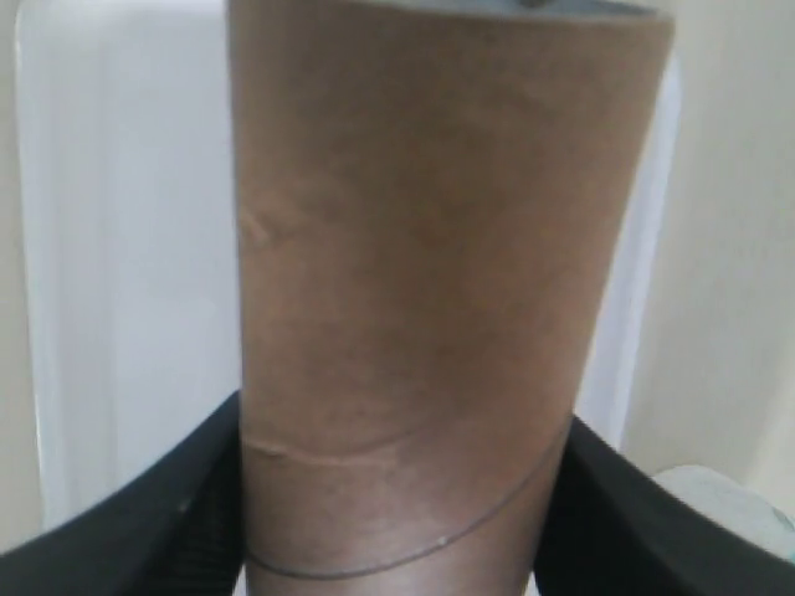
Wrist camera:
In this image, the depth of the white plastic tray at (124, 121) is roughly 157 mm.
